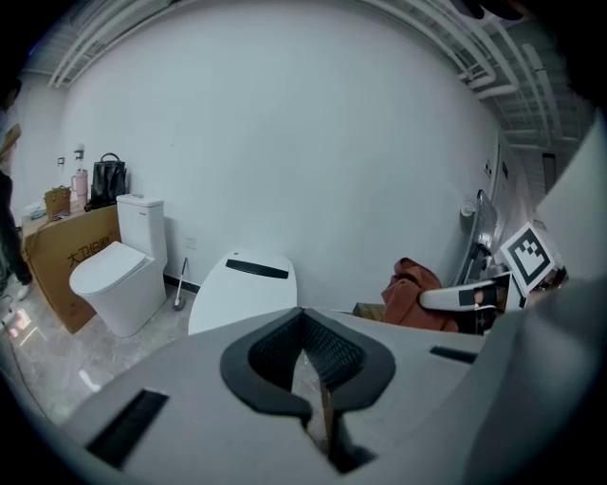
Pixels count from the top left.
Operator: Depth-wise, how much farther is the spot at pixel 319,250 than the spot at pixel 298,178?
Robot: 14.8 centimeters
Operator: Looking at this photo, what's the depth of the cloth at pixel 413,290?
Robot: 16.4 centimeters
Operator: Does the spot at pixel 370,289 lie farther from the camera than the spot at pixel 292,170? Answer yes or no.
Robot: yes
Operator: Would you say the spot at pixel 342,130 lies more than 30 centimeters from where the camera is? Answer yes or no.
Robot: yes
